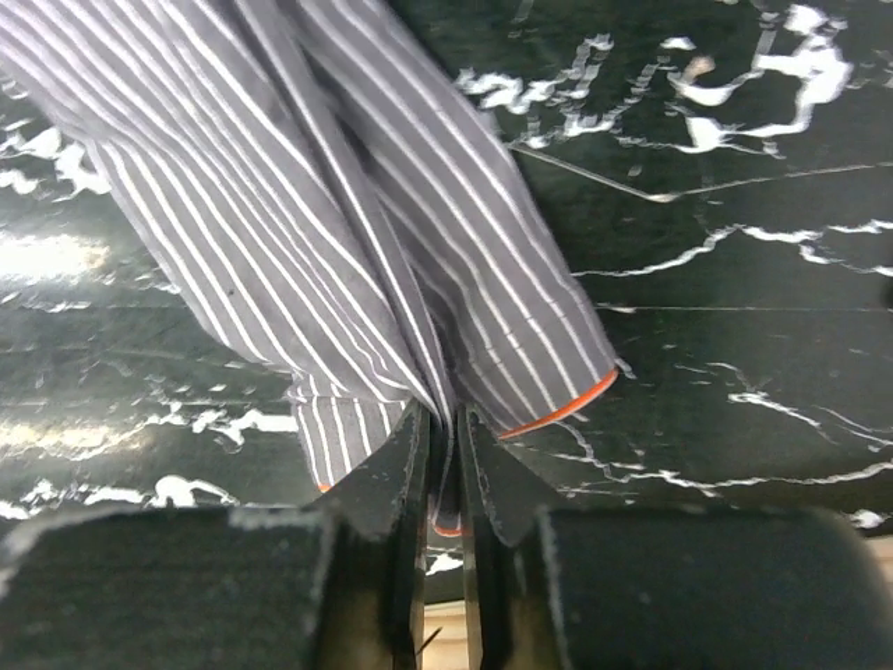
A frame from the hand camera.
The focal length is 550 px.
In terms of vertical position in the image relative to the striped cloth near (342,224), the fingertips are further down.
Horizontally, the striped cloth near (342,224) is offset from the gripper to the left.
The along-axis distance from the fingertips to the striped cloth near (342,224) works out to 3.0 cm.
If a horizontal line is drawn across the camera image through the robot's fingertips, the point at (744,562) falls below it.
